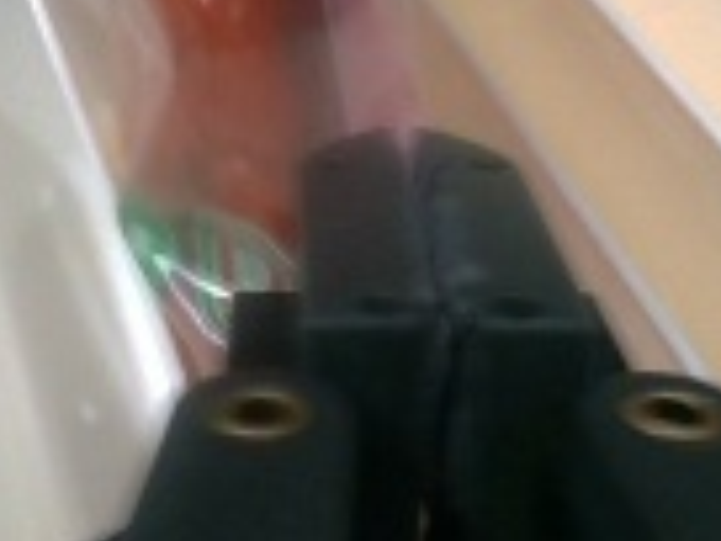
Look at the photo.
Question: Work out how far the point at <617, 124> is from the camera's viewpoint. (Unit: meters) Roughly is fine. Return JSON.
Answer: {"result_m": 0.19}

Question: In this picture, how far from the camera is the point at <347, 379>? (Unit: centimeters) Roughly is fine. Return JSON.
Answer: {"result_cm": 8}

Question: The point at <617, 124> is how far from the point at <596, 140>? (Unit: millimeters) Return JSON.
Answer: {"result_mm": 8}

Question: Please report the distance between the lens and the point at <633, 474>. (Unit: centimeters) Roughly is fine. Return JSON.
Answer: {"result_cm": 7}

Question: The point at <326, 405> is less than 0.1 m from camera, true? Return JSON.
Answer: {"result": true}

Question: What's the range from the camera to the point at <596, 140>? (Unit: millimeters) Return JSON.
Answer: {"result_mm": 198}

